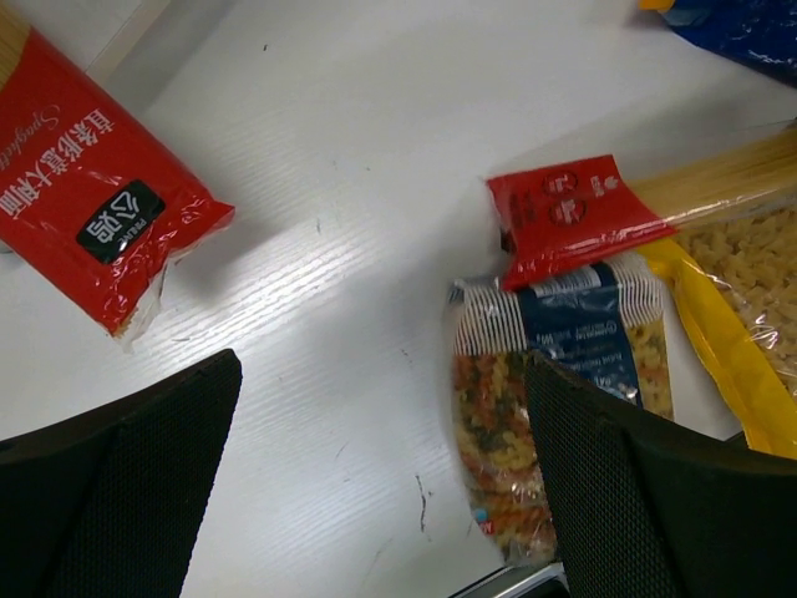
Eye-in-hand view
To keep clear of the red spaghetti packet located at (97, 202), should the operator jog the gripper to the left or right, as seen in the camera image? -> right
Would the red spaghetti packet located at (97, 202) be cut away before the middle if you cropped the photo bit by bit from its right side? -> no
